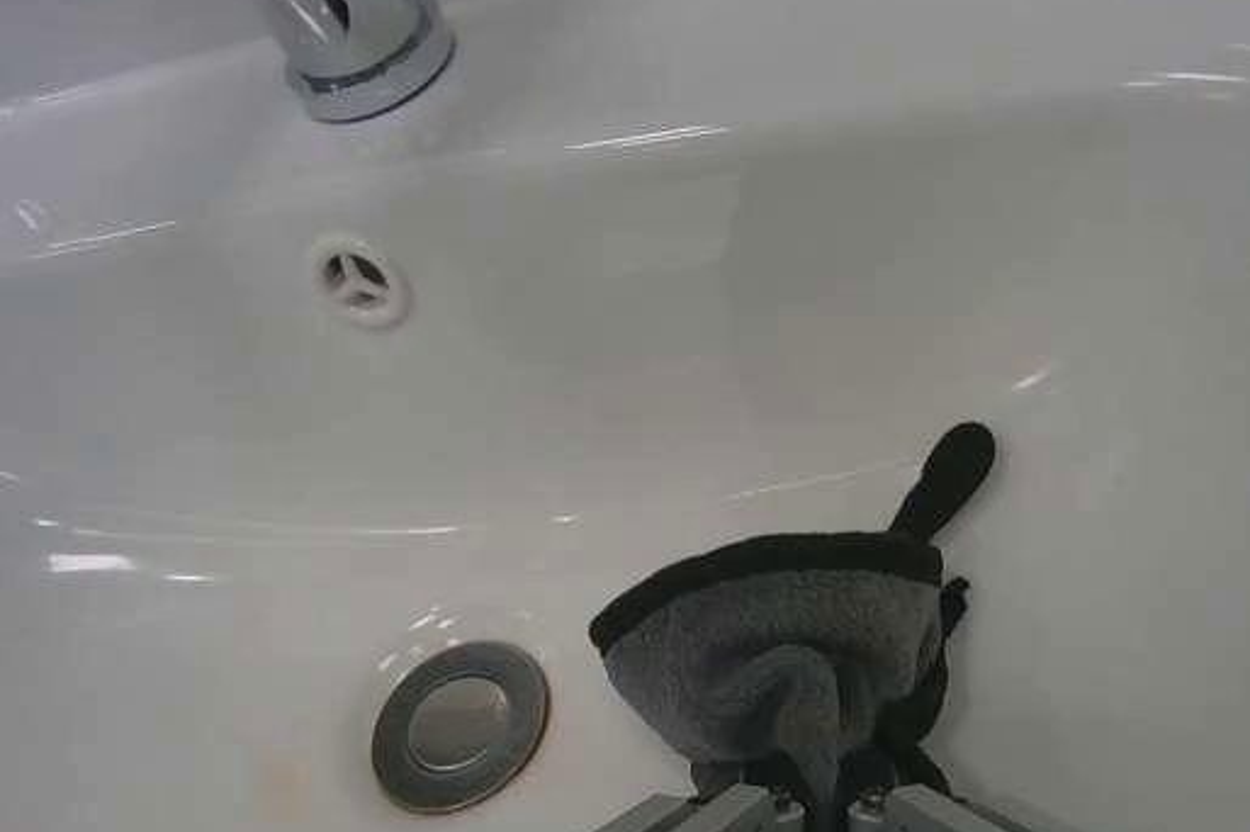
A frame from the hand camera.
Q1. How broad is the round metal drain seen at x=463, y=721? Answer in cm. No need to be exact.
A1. Something like 6 cm.

